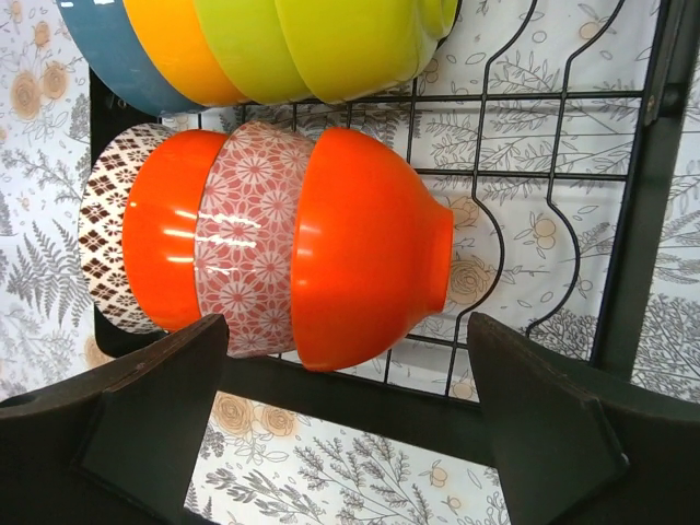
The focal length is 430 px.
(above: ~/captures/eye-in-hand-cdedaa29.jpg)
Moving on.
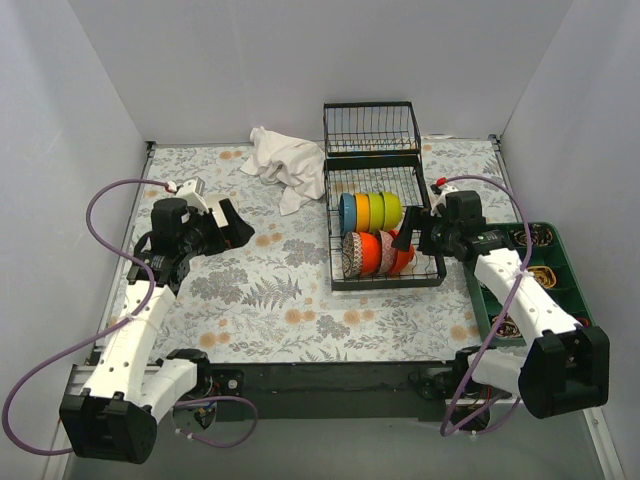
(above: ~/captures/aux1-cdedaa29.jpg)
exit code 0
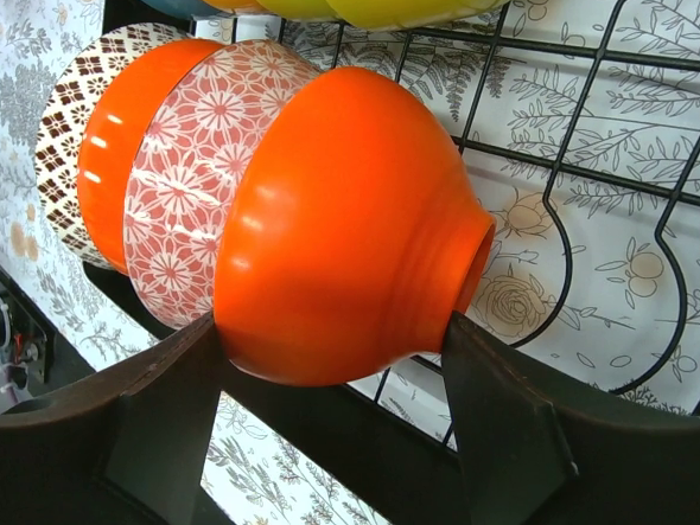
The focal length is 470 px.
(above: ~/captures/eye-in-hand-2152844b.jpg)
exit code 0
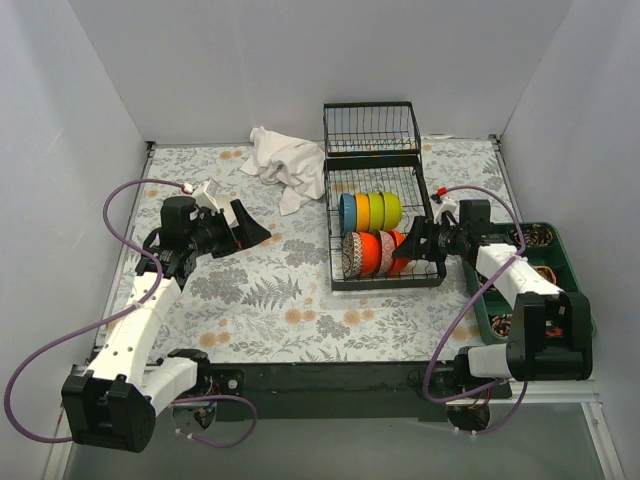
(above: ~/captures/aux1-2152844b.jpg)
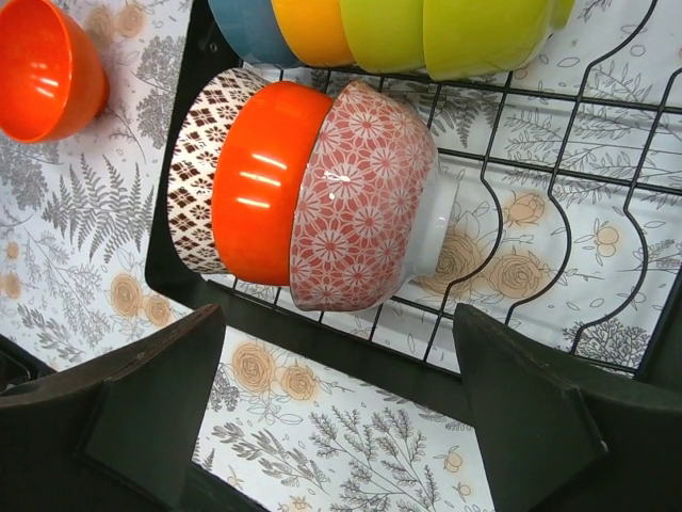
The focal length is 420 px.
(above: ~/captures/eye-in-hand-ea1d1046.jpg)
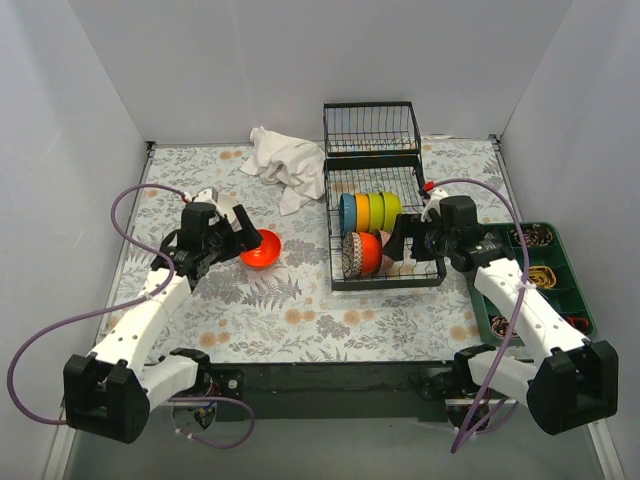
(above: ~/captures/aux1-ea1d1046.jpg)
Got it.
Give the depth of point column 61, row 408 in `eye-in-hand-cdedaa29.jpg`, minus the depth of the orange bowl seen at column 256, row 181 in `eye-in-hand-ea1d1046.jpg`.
-11.5 cm.
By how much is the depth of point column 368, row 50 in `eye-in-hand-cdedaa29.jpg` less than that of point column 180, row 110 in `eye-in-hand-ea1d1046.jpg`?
8.7 cm.
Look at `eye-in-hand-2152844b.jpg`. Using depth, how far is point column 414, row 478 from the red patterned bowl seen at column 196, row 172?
~13.8 cm.
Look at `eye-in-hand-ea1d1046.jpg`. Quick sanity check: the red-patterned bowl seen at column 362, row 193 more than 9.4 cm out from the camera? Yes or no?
Yes.
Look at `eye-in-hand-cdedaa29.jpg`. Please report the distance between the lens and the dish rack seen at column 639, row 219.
~17.8 cm.
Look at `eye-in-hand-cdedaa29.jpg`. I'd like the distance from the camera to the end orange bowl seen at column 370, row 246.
~15.6 cm.
